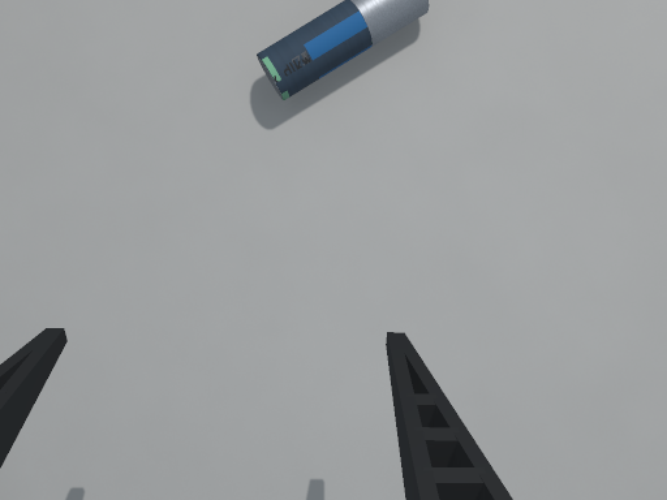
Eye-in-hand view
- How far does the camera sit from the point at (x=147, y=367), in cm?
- 22.6 cm
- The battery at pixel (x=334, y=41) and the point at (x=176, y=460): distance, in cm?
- 17.8 cm
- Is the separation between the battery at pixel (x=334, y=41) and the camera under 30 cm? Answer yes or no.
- yes
